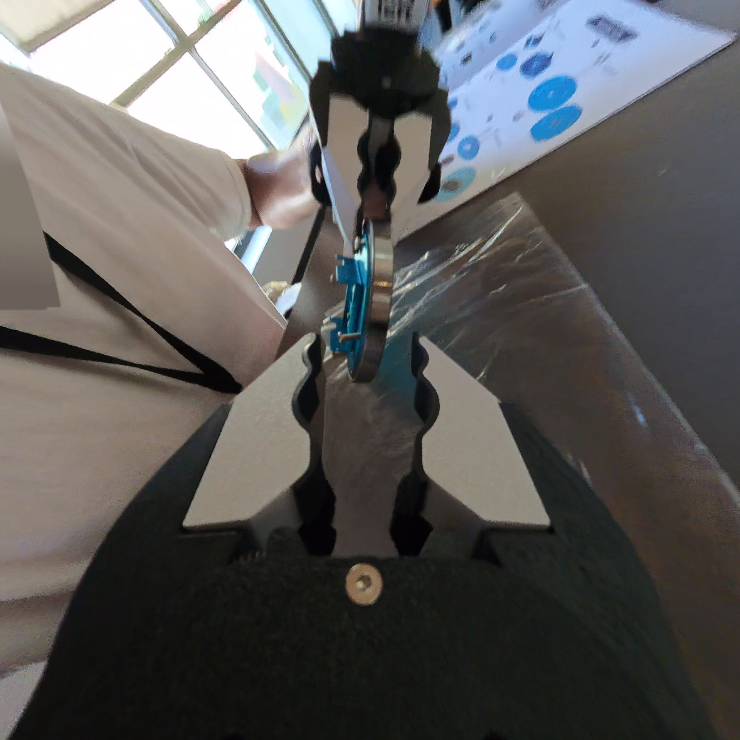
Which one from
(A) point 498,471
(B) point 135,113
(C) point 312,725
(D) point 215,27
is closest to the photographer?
(C) point 312,725

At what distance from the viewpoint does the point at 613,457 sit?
0.12 metres

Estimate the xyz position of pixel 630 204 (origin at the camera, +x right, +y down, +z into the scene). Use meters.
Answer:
(0.140, -0.089, 0.167)

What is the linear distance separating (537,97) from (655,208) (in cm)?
18.0

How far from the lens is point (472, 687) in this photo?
0.130 feet

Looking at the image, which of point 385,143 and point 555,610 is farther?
point 385,143

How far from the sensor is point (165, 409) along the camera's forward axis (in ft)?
0.79

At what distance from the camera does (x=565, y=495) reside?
0.07m

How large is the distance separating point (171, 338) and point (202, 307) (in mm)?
43

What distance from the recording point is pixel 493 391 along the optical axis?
0.16 m

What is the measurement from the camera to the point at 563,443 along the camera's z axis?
0.13 metres

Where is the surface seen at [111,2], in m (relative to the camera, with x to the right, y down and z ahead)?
(-1.364, -1.938, 1.636)

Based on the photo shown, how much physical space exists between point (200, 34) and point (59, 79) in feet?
3.82

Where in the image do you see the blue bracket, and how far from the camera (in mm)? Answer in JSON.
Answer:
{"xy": [346, 276], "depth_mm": 168}

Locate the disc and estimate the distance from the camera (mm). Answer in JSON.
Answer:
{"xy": [378, 288], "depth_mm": 144}

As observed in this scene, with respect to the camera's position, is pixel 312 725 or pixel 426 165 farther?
pixel 426 165

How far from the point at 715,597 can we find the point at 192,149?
49.6cm

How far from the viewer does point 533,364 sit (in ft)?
0.51

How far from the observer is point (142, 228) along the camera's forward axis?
0.27 m
